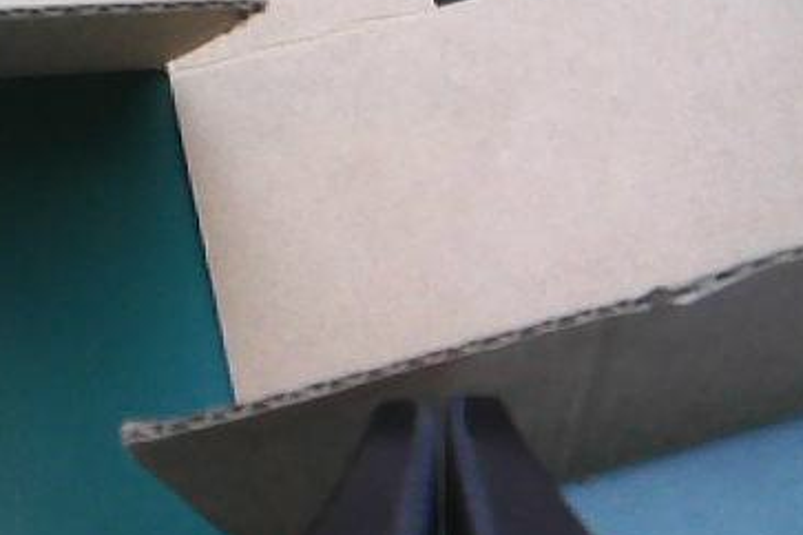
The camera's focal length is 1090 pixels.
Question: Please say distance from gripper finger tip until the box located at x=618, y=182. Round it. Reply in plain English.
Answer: From the end effector fingertips to the box located at x=618, y=182 it is 12 cm.

